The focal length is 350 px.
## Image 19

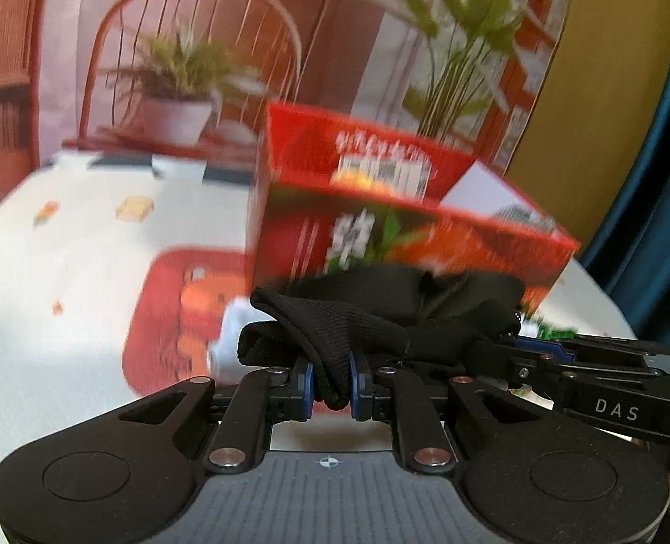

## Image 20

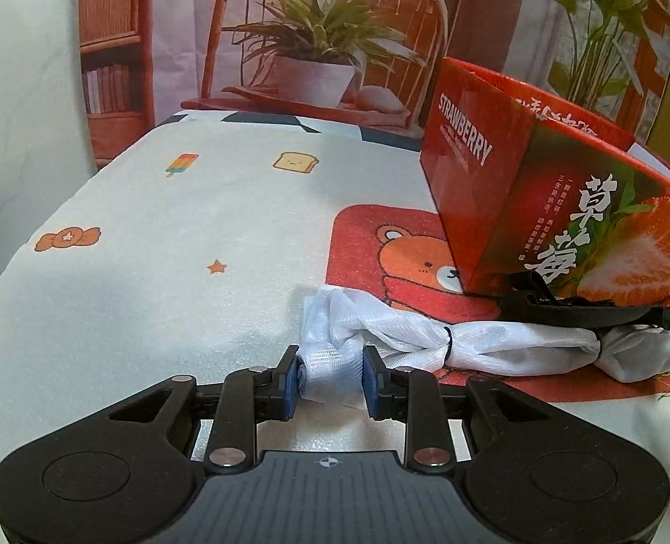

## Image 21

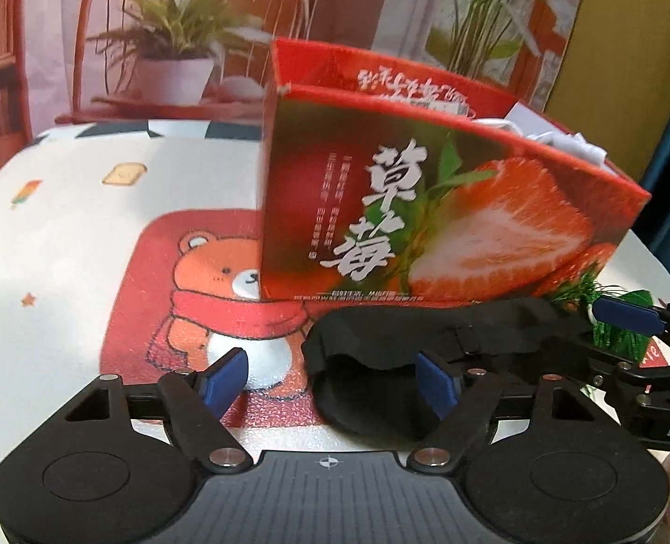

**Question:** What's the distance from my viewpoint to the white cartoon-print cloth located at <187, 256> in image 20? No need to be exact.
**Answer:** 22 centimeters

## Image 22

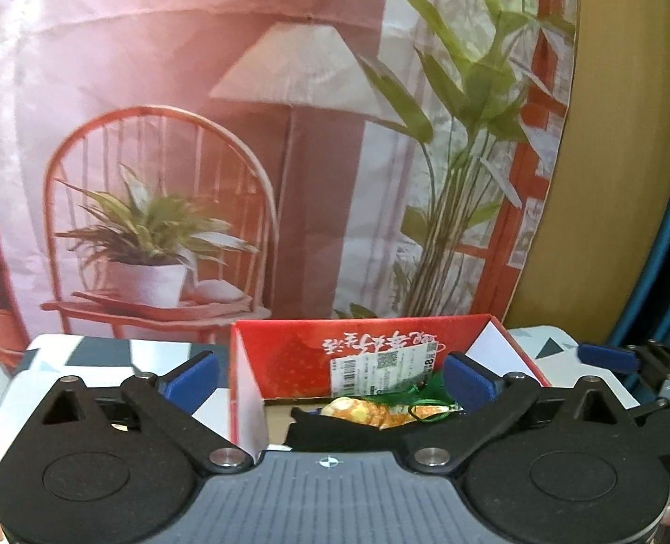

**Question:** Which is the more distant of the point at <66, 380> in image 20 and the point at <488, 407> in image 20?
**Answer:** the point at <66, 380> in image 20

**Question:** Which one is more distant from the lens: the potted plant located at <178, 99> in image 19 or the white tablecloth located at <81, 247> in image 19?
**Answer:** the potted plant

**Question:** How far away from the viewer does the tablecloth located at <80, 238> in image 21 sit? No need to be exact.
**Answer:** 22 centimeters

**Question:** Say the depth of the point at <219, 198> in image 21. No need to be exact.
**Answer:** 28 centimeters

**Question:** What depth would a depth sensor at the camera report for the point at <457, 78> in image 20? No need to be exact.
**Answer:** 26 centimeters

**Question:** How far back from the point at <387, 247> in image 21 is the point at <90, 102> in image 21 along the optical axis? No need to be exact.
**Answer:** 27 centimeters

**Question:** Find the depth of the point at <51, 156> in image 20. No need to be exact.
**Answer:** 68 centimeters

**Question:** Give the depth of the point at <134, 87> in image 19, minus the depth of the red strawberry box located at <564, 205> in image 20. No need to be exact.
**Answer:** 33 centimeters

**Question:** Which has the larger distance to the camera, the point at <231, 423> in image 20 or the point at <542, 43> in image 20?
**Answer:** the point at <542, 43> in image 20

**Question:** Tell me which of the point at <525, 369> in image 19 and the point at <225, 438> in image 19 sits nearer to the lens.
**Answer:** the point at <225, 438> in image 19

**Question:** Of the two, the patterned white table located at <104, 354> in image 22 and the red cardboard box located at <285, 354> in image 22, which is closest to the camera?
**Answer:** the red cardboard box

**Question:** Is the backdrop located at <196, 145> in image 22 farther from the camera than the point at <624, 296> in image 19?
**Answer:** no

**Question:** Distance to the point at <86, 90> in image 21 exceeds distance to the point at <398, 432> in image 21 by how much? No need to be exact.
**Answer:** 29 centimeters

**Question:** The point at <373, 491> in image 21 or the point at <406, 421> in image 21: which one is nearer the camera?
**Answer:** the point at <373, 491> in image 21

